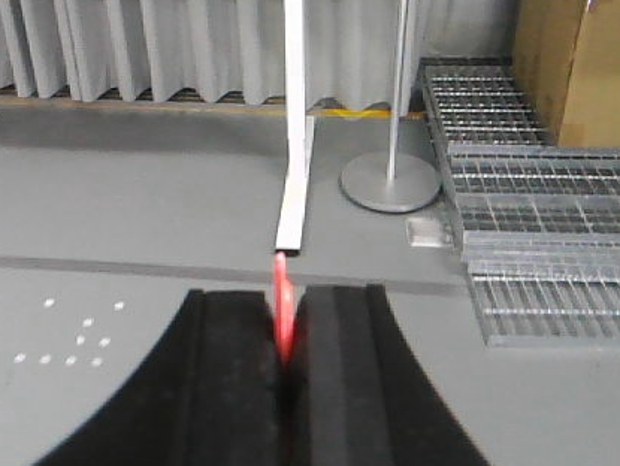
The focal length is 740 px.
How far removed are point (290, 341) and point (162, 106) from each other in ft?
7.563

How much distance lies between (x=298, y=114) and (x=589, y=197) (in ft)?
2.339

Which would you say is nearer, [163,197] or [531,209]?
[531,209]

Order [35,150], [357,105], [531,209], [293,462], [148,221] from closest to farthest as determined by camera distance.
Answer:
1. [293,462]
2. [531,209]
3. [148,221]
4. [35,150]
5. [357,105]

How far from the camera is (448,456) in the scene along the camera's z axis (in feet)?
0.286

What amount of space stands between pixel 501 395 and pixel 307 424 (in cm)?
144.8

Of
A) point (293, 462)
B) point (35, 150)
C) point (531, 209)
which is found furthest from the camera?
point (35, 150)

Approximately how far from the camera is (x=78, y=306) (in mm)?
1633

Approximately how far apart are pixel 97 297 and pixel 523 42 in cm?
129.2

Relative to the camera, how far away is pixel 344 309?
116 millimetres

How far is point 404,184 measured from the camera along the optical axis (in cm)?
197.1

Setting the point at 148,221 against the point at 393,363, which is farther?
the point at 148,221

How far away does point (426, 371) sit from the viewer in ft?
4.941

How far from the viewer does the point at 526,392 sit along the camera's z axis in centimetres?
147.4

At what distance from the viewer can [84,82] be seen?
7.461 ft

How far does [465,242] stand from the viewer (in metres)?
1.656

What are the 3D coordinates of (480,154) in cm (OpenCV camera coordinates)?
(41.2, -19.1, 179.2)

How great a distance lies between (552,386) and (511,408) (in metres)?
0.105

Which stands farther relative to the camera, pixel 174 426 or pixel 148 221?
pixel 148 221

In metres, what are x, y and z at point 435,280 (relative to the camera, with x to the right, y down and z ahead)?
(0.285, 0.105, 1.716)

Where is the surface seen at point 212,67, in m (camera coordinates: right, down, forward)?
(-0.303, -0.514, 2.252)

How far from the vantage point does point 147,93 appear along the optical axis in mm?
2358

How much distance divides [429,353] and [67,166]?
1.153 m
